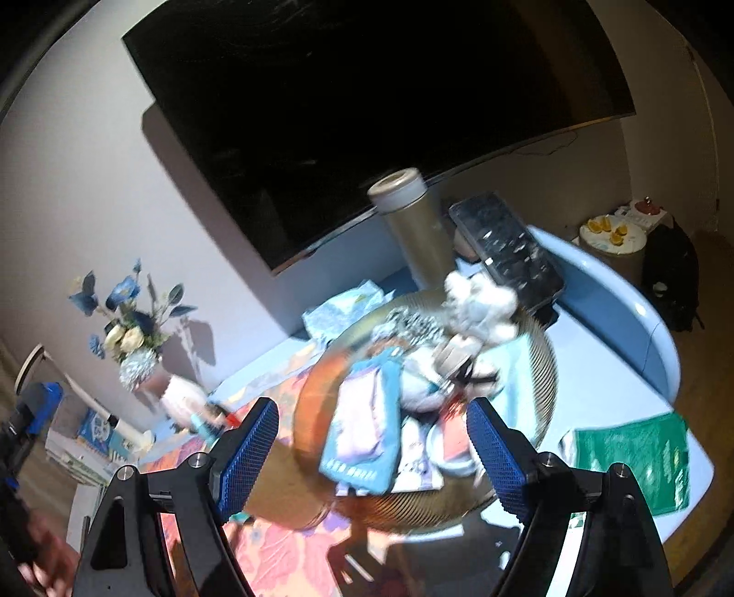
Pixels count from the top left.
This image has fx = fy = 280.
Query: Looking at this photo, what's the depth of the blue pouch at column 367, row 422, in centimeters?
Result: 23.0 centimeters
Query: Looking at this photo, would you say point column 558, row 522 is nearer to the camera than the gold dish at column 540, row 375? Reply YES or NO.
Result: YES
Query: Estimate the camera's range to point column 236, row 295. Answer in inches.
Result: 20.0 inches
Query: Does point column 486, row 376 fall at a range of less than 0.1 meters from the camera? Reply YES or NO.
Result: NO
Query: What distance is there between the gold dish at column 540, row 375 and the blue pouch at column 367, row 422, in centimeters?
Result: 14.6 centimeters
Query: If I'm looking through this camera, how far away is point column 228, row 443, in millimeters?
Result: 83 millimeters
